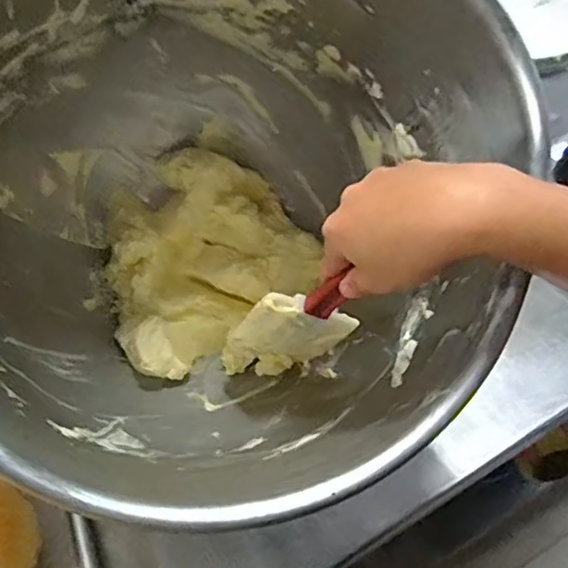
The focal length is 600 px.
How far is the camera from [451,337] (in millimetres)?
355

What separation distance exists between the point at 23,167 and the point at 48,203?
0.04 meters

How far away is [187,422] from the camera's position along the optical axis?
1.607 feet

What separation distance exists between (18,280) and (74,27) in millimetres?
206

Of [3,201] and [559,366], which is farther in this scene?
[559,366]

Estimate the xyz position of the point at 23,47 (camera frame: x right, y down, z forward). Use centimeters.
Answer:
(-18.3, -16.4, 41.2)

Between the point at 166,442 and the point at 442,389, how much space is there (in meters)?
0.23

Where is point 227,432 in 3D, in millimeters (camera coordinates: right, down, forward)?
(-48, 123, 479)

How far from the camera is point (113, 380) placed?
512 mm

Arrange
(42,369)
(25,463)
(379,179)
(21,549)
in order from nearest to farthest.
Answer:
(25,463) < (379,179) < (21,549) < (42,369)

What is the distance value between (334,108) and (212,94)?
11.3 centimetres

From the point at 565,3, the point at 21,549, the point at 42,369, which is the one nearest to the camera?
the point at 21,549

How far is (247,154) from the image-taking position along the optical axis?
0.58 metres

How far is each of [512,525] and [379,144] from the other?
3.473 feet

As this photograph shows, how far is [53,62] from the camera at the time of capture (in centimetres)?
45.9

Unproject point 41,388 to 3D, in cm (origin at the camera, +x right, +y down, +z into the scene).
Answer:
(-18.9, 8.1, 44.3)

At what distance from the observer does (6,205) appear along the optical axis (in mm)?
483

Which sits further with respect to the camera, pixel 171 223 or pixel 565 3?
pixel 565 3

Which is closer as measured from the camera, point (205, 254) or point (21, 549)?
point (21, 549)

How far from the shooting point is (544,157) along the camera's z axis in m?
0.34

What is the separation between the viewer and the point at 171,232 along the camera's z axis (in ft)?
1.89

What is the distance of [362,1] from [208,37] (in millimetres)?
147

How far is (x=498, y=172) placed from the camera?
0.30 m
